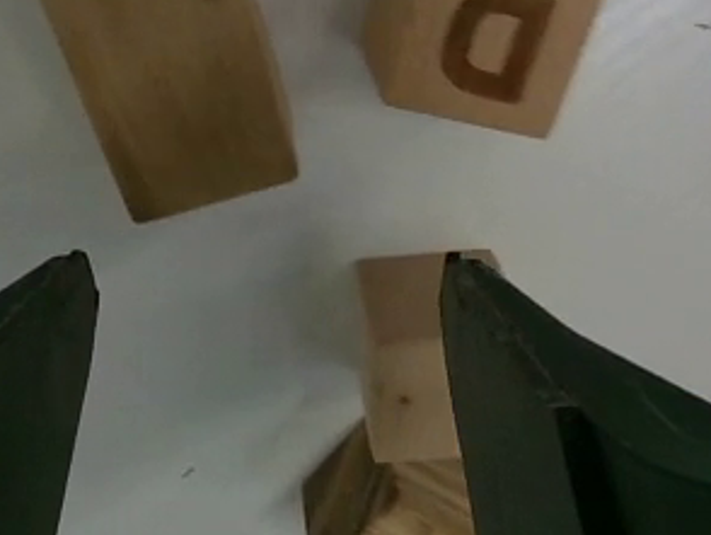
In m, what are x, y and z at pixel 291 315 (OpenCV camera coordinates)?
(-0.014, 0.010, 0.206)

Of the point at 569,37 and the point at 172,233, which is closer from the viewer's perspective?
the point at 569,37

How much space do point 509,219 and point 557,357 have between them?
102mm

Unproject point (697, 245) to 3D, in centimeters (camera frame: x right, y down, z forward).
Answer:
(7.4, -0.5, 20.9)

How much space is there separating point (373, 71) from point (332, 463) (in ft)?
0.334

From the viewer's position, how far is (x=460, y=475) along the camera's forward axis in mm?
206

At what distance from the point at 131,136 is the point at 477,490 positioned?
73 mm

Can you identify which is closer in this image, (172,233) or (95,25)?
(95,25)

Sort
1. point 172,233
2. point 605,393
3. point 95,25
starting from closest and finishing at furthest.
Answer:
point 605,393
point 95,25
point 172,233

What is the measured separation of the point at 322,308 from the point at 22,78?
0.257 feet

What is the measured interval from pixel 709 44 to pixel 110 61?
116 millimetres

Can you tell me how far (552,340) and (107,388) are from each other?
0.132m

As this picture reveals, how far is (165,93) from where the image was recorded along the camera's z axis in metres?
0.143

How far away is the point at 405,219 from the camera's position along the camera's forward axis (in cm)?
19.7

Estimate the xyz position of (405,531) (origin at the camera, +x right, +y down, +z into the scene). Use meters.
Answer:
(0.010, 0.054, 0.205)

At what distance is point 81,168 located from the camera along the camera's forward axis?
7.17 inches

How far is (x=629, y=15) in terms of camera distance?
0.587 feet

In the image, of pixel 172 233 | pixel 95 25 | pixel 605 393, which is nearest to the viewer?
pixel 605 393

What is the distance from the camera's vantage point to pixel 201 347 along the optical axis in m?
0.208

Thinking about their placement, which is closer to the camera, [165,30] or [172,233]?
[165,30]

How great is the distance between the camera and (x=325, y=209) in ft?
0.634

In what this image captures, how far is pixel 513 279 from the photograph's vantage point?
20.8cm

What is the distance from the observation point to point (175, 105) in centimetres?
14.5
